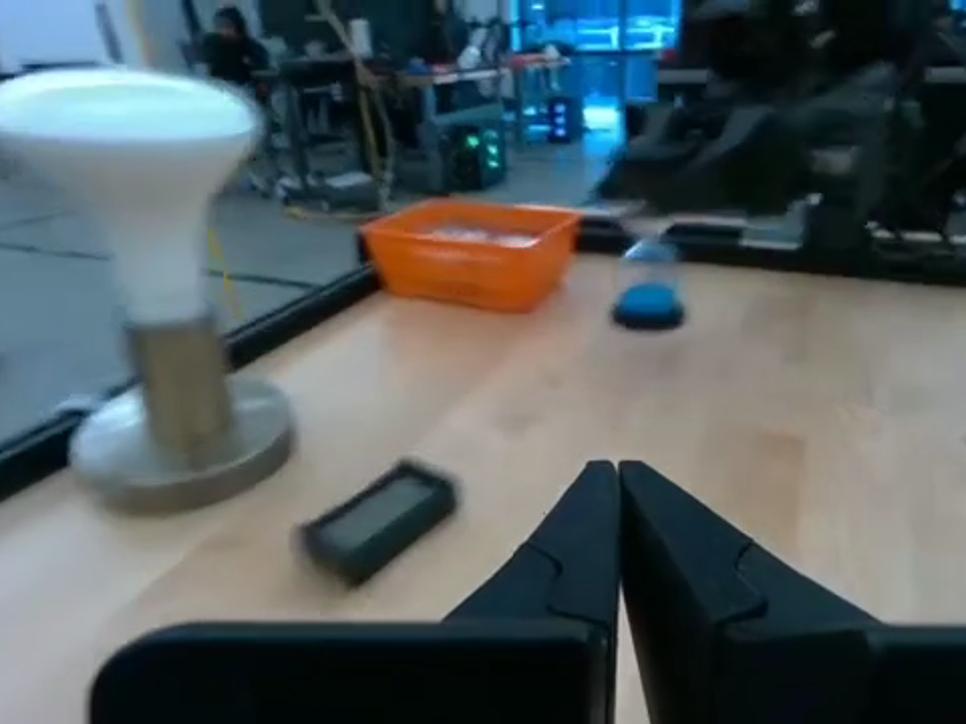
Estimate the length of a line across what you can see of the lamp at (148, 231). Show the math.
Physical span ≈ 18.3 cm
Edge pixels: (102, 67), (224, 498)
Span in the image = √((224 - 102)² + (498 - 67)²) = 448 px
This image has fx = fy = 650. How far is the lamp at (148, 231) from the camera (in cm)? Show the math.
Distance from the camera = focal length × physical span / span in the image = 650 × 18.3 / 448 = 26.6 cm
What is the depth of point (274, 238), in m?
3.566
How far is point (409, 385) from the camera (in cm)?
40.0
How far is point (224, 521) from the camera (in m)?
0.286
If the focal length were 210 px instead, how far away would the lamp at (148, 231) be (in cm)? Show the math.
Distance from the camera = focal length × physical span / span in the image = 210 × 18.3 / 448 = 8.6 cm
